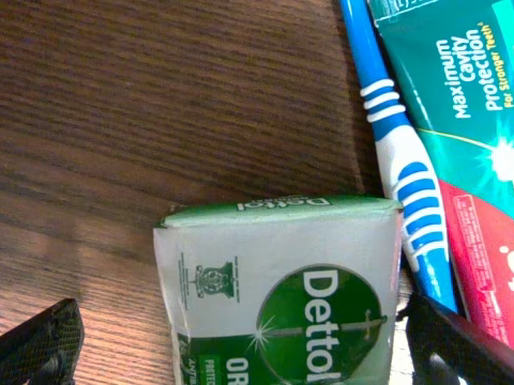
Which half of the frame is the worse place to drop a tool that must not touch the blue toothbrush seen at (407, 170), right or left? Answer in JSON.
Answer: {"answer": "right"}
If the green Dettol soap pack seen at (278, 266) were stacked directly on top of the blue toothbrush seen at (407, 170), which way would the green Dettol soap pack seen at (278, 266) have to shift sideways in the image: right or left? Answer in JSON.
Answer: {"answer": "right"}
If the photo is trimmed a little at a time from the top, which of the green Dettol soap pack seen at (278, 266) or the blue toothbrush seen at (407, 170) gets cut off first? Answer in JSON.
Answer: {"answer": "the blue toothbrush"}
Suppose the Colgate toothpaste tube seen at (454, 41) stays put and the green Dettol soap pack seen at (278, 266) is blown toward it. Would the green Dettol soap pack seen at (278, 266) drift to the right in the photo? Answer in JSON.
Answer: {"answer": "yes"}
